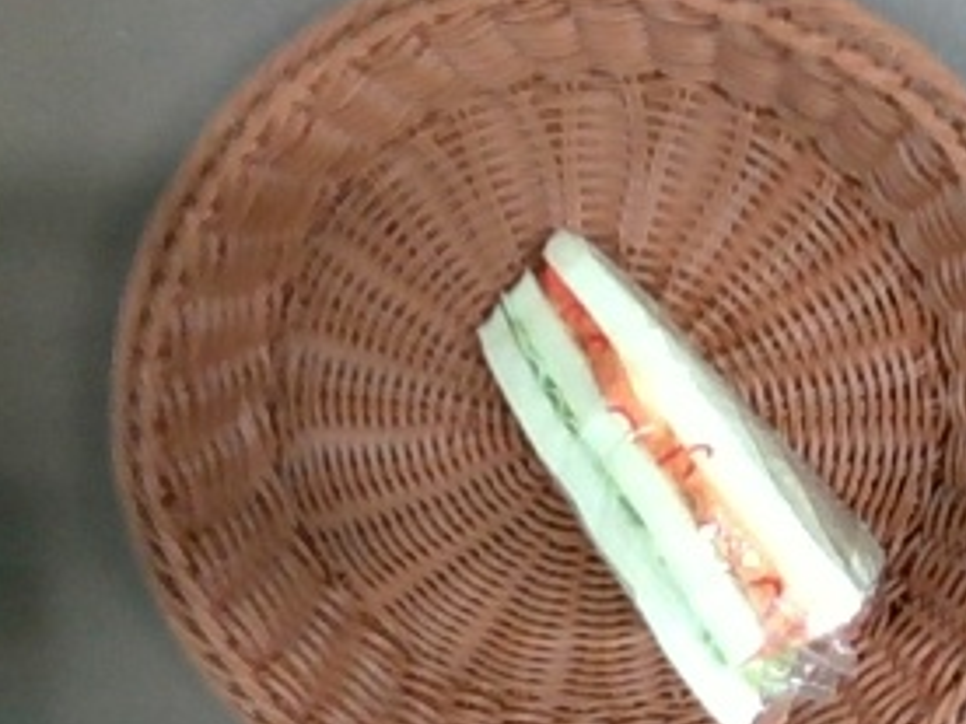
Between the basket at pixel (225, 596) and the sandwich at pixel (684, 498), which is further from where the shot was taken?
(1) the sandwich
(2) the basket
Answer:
2
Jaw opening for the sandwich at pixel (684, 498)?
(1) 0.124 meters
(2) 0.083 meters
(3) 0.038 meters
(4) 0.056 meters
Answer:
4
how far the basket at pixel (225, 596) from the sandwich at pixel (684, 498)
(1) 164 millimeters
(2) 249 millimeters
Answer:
1
